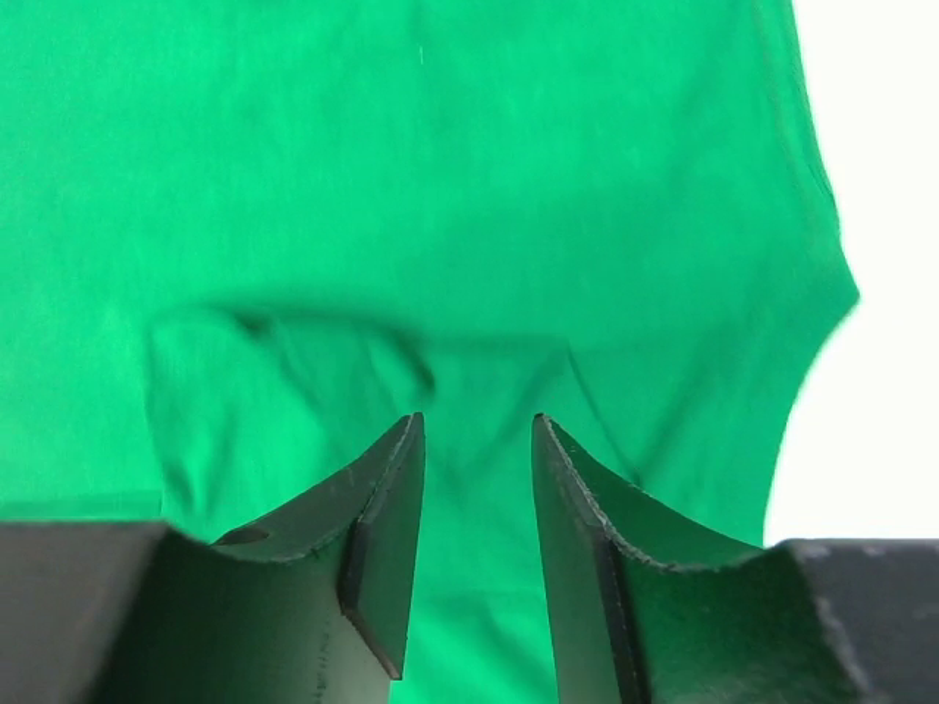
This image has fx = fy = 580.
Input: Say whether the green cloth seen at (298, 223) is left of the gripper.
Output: yes
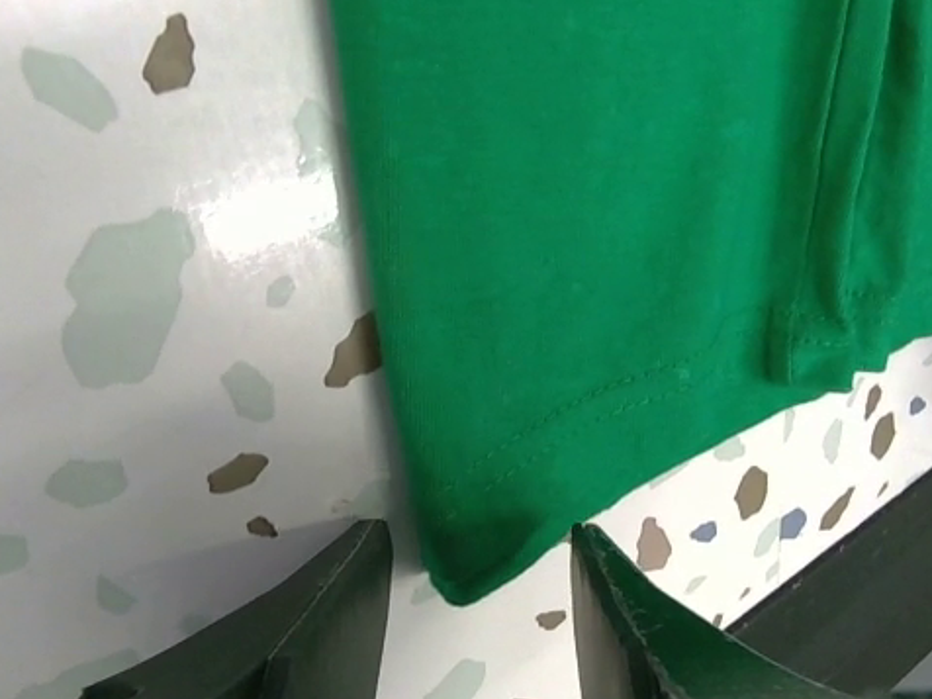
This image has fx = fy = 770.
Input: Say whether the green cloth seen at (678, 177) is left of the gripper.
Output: no
